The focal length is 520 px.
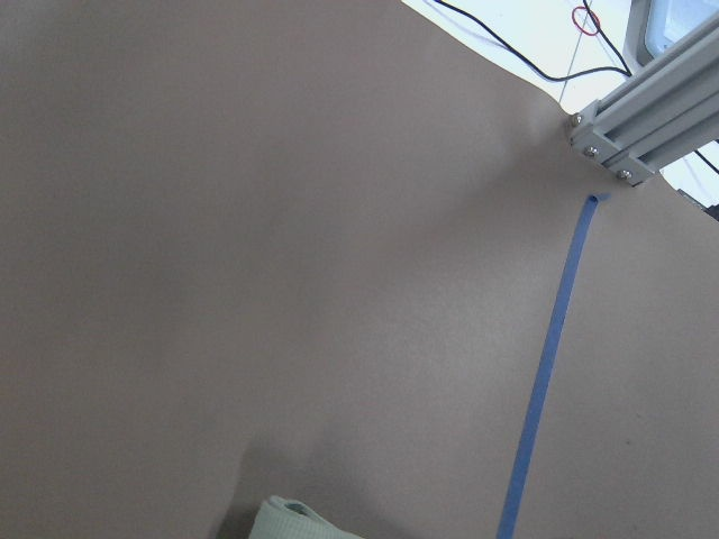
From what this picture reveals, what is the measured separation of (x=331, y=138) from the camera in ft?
1.07

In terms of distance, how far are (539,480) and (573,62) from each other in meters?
0.49

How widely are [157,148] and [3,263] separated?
9.4 cm

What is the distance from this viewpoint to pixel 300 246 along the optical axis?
29.6cm

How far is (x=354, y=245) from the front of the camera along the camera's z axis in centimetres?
30.9

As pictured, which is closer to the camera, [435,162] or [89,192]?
[89,192]

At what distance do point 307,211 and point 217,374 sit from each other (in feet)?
0.34

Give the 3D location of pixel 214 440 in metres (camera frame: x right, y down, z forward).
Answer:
(-0.070, 0.081, 0.251)

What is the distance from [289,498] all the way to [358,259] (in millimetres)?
133

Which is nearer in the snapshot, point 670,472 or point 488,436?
point 488,436

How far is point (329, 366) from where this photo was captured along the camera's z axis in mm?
282

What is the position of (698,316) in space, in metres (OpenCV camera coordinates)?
(0.258, 0.033, 0.397)

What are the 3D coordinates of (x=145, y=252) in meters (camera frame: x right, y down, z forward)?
(-0.109, -0.010, 0.265)

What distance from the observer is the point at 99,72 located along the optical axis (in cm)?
28.4

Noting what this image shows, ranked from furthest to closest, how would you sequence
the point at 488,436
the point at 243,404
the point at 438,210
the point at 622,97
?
1. the point at 622,97
2. the point at 438,210
3. the point at 488,436
4. the point at 243,404

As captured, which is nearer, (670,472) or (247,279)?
(247,279)

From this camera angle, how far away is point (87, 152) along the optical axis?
0.27m

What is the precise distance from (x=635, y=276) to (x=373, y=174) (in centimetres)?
21.2

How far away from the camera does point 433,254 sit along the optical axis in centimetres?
32.7

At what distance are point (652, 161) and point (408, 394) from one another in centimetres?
25.7

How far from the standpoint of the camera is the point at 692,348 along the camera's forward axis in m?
0.38

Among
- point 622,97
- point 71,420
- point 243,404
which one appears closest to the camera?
point 71,420

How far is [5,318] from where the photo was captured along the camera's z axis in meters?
0.23
